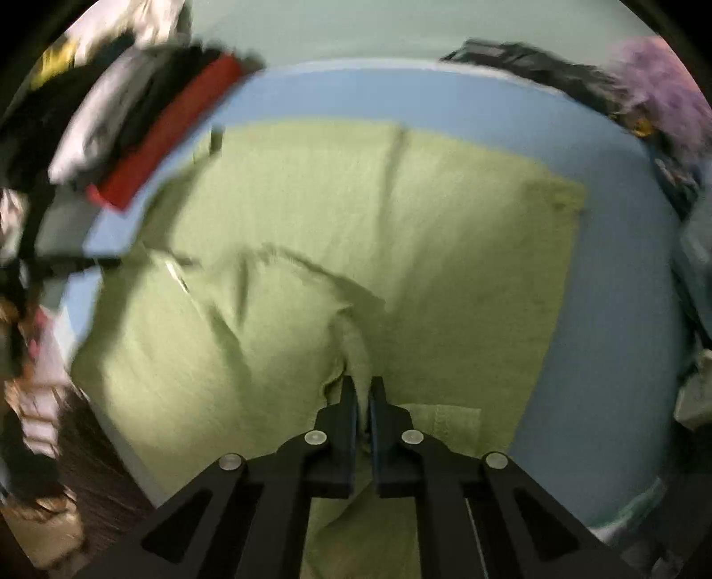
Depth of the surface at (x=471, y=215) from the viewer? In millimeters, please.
169 millimeters

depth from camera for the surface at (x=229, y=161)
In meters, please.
0.238 meters

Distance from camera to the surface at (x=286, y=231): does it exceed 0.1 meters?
yes

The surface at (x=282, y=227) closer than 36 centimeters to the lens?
yes

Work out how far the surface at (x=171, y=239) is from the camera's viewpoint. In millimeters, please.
231 millimeters

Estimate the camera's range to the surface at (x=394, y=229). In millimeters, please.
178 millimeters

